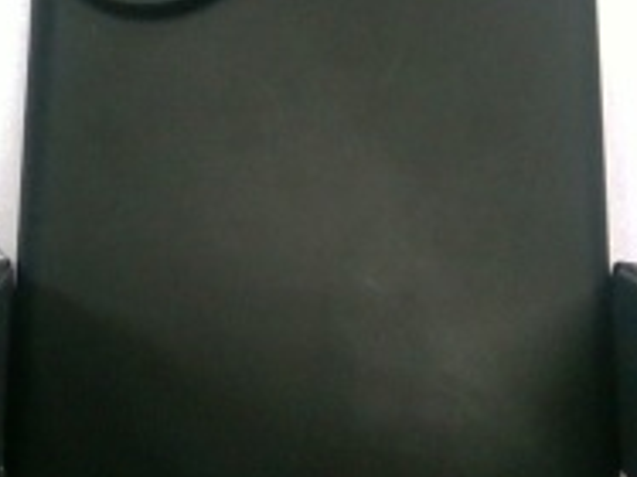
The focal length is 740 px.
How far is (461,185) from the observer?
86 millimetres

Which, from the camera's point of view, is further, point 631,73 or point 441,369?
point 631,73

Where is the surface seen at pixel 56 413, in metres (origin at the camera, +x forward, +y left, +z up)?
(0.079, 0.029, -0.020)

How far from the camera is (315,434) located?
0.08m

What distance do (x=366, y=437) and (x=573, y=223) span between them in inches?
1.32

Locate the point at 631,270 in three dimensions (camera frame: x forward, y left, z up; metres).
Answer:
(0.088, -0.035, -0.004)

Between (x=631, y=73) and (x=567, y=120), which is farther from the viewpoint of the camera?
(x=631, y=73)

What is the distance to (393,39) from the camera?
0.09m

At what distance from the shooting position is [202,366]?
3.19 inches

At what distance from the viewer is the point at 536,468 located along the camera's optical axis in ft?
0.28

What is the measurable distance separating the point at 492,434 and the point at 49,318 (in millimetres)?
51

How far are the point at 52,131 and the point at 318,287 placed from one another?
35mm

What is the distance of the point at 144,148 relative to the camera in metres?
0.08

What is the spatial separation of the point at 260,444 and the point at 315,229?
25 mm

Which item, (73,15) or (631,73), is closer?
(73,15)

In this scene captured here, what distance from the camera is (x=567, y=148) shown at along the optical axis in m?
0.09

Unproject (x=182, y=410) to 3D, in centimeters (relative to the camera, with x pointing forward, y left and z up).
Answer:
(8.0, 1.5, -1.9)

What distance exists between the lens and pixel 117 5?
0.08 m

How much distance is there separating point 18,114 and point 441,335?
6.7 centimetres

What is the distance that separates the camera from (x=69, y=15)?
85 millimetres

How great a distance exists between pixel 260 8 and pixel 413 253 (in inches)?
1.31
